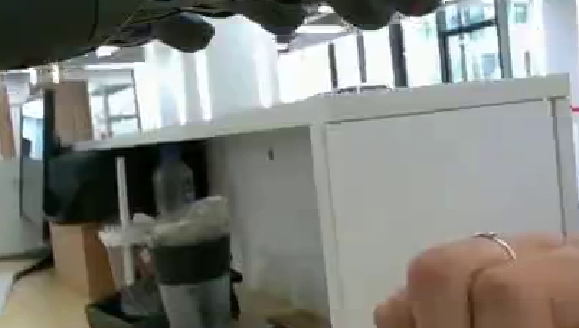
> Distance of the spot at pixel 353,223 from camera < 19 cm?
No.
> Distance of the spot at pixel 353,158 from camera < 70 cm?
Yes.
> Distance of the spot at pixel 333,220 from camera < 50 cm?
Yes.
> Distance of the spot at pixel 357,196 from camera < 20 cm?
No.
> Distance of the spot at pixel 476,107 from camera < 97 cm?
Yes.
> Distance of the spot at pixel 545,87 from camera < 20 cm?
No.
